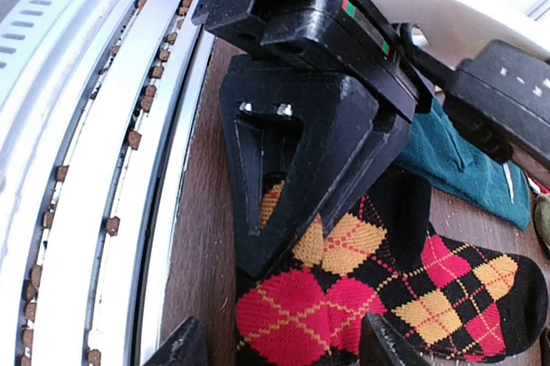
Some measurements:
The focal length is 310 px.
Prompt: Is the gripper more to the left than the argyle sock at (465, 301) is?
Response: Yes

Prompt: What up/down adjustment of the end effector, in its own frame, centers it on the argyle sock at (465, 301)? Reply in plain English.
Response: Go 5cm down.

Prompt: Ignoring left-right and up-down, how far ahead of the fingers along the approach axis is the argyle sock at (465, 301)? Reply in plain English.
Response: Roughly 5cm ahead of the tips.

